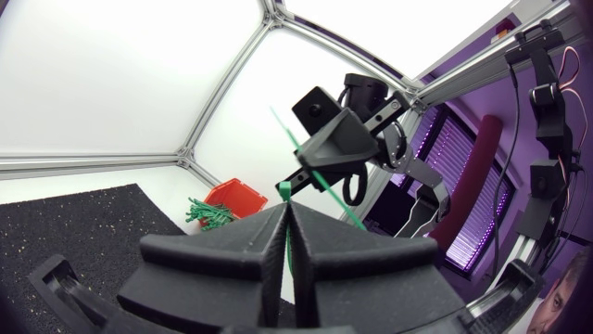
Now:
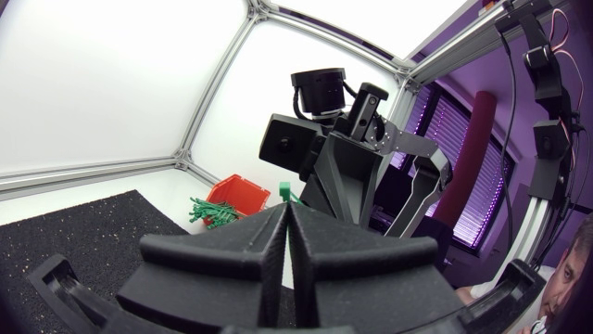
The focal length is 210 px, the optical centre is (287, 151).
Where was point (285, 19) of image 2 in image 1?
[300, 29]
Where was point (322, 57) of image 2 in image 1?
[334, 70]
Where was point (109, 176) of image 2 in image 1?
[111, 167]
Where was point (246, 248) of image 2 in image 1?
on the gripper
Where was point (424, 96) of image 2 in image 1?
[432, 116]
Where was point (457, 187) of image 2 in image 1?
[455, 210]
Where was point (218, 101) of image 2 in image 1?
[225, 104]
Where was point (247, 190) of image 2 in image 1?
[245, 195]
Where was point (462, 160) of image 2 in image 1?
[463, 183]
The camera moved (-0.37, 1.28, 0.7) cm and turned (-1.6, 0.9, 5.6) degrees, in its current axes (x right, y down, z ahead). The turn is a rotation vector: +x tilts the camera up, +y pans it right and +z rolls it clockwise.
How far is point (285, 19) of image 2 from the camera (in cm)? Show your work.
Match in image 1: (300, 29)
Lens distortion: too large to triangulate
Depth by eye ~ 76.3 cm
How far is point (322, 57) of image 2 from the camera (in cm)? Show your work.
Match in image 1: (334, 70)
Lens distortion: too large to triangulate
Depth by eye ~ 78.4 cm
